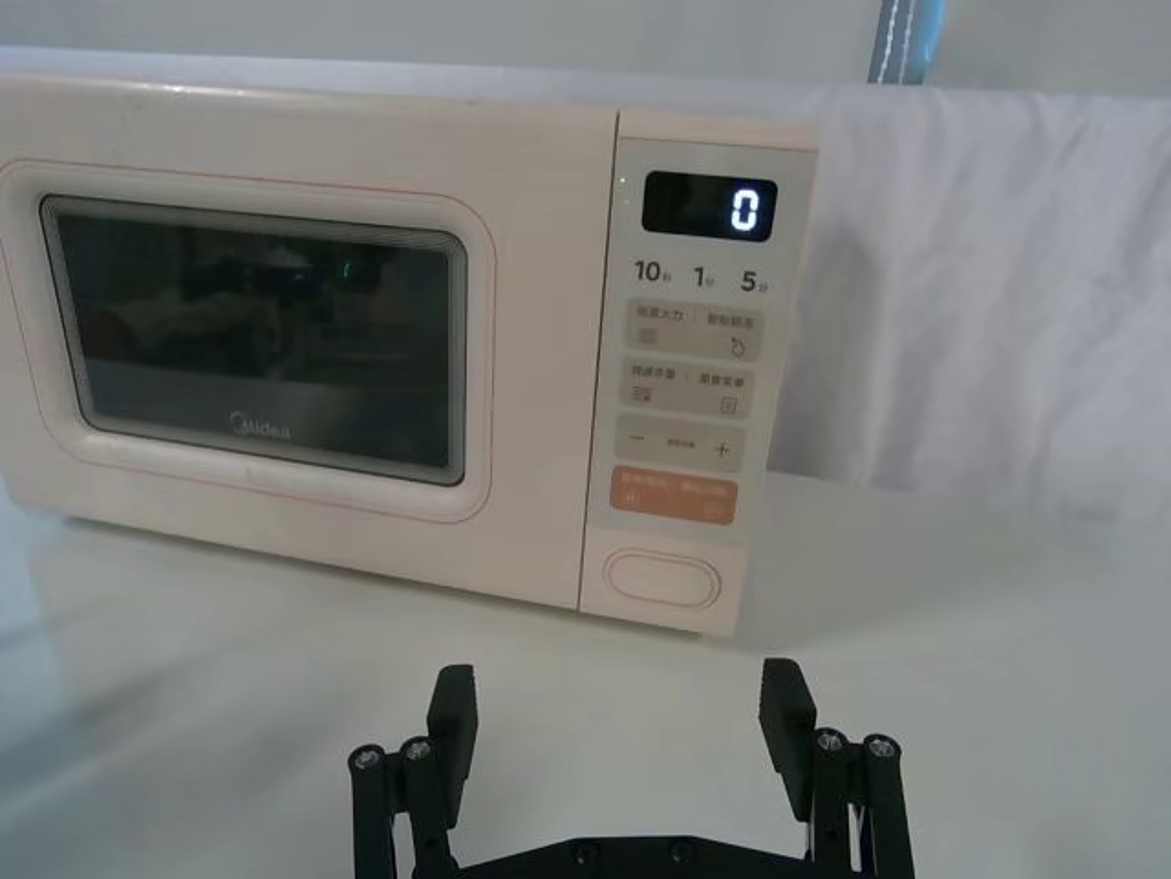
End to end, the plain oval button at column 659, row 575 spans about 5.7 cm.
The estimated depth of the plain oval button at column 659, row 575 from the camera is 35.6 cm.
